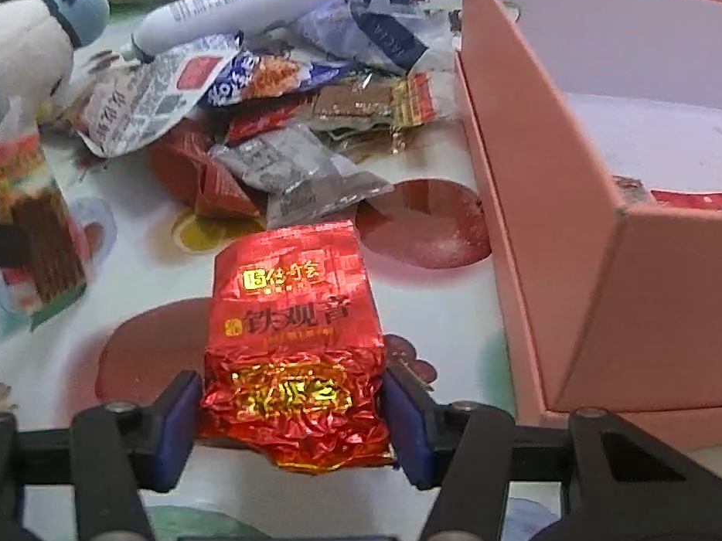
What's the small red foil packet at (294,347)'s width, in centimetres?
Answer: About 4.6 cm.
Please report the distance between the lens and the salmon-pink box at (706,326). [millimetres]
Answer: About 142 mm.
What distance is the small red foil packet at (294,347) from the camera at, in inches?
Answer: About 5.8 in.
